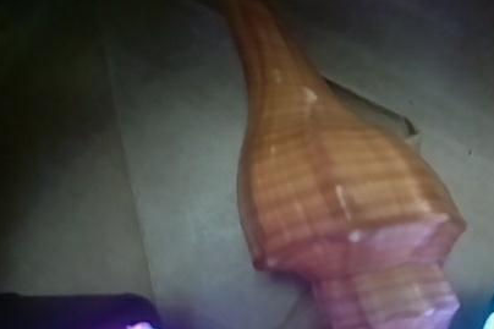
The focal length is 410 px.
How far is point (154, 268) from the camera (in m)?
0.080
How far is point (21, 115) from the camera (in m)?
0.085
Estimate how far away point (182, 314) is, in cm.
7.9
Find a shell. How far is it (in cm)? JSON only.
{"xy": [344, 209], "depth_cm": 5.4}
